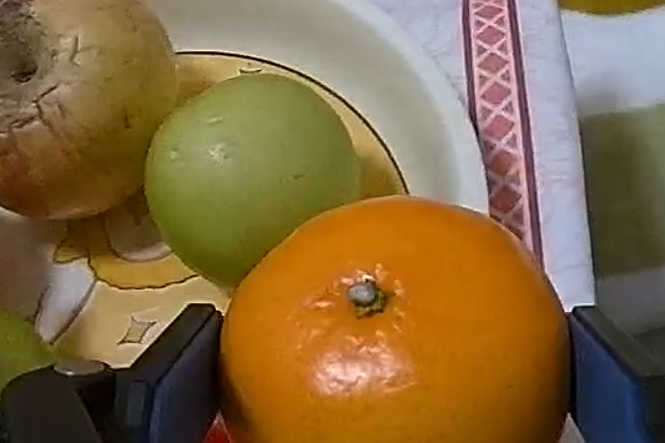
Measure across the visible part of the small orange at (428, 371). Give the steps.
Physical size ≈ 4.7 cm
Edges: (222, 371), (568, 371)
Apparent size = 568 − 222 = 346 px
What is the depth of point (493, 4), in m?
0.31
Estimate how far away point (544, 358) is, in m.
0.12
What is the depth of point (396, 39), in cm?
25.7
